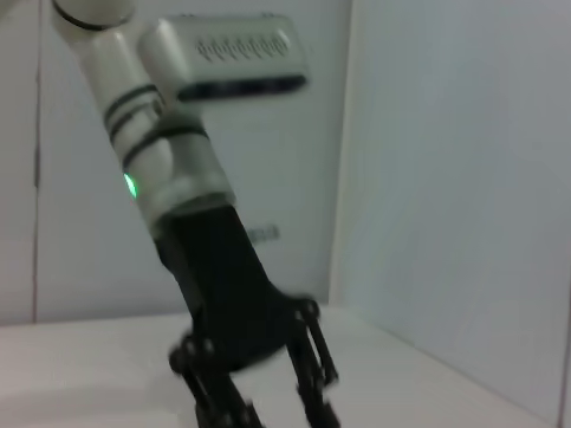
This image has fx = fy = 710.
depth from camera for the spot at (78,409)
approximately 24.7 in
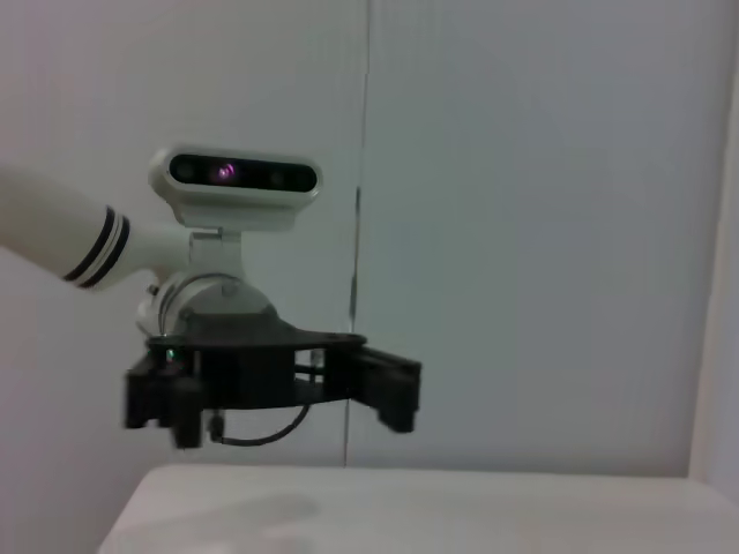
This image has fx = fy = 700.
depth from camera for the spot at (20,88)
approximately 26.8 in
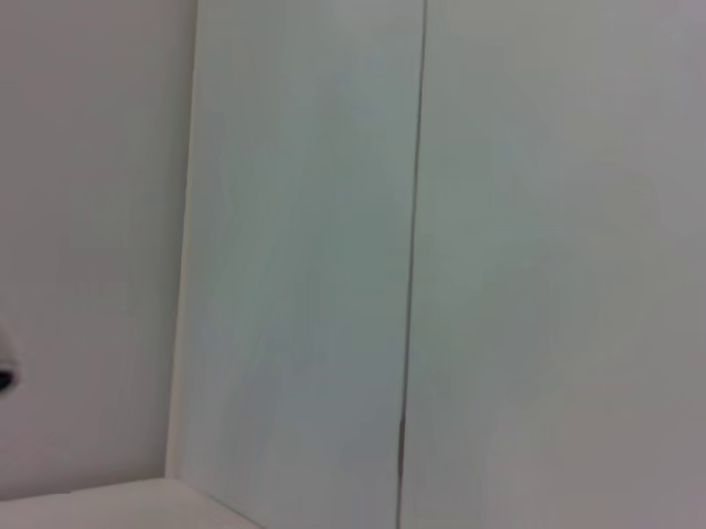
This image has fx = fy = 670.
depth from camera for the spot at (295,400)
approximately 25.9 in
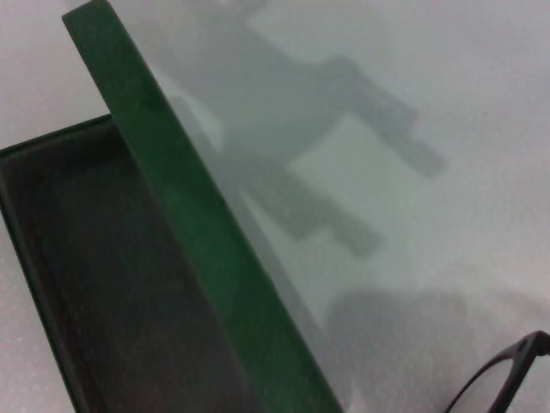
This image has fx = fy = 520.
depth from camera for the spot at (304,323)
approximately 8.8 in
